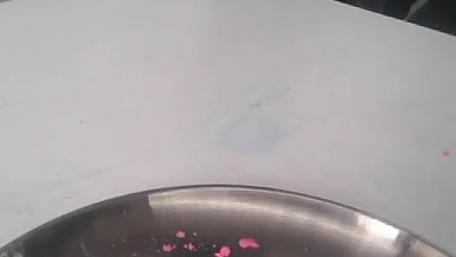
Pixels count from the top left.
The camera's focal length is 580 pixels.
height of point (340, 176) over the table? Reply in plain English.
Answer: Its height is 0.0 in.
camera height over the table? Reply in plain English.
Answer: The camera is at 7.6 in.
